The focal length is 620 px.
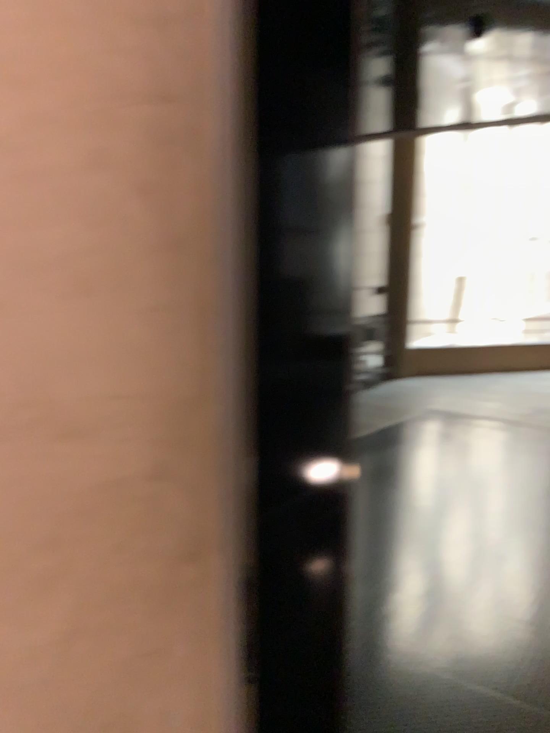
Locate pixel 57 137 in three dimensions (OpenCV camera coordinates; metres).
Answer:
(-0.22, -0.22, 0.61)

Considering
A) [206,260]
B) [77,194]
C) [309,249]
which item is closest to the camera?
[77,194]

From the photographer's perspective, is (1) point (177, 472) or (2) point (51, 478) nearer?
(2) point (51, 478)

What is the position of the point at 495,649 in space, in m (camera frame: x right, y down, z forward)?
(0.92, 1.20, 2.60)

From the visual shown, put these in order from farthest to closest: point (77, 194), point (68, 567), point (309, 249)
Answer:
point (309, 249)
point (68, 567)
point (77, 194)

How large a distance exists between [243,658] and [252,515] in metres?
0.21

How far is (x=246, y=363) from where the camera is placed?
79 cm

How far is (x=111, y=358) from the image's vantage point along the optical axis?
0.68 m

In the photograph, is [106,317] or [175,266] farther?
[175,266]

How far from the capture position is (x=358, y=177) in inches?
39.7

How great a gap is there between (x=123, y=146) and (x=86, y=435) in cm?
31

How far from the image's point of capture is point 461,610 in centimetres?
290

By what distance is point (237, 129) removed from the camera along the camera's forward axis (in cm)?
73

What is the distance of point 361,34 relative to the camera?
97cm

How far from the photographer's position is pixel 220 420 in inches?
31.0

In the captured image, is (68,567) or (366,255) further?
(366,255)

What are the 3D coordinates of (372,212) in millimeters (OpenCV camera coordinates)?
(163, -259, 1049)

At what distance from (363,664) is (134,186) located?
233 centimetres

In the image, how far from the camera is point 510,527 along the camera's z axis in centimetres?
380

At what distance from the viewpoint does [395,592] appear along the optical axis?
3066 mm

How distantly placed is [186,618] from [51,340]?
405 mm

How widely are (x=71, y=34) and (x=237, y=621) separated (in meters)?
0.73

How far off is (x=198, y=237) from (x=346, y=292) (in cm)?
36
